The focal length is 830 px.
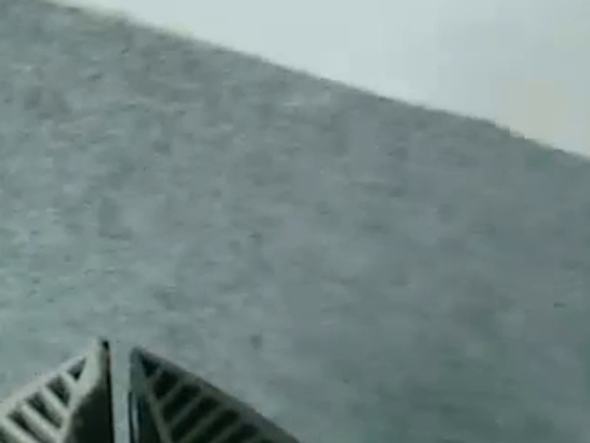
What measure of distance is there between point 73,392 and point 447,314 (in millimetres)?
225

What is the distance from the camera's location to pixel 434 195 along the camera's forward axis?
33.9cm

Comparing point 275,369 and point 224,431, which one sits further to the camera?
point 275,369

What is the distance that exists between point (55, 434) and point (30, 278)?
0.208 meters

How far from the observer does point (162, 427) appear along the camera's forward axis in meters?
0.105

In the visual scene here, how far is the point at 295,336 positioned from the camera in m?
0.308

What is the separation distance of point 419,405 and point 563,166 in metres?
0.120

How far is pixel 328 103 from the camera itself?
351 mm

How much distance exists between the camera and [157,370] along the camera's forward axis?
0.119 meters

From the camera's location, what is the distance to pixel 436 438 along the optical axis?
0.297 m

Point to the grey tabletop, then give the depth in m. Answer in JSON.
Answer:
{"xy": [386, 263], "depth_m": 0.325}

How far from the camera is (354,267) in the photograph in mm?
322

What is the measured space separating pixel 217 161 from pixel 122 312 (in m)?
0.072

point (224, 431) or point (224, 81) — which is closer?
point (224, 431)

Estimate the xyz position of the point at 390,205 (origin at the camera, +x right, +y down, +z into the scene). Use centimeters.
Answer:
(3.7, -0.6, 33.3)

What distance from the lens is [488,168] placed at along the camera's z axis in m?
0.346

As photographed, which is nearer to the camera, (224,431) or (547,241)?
(224,431)

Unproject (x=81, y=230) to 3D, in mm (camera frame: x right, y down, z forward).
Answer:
(-82, 4, 310)
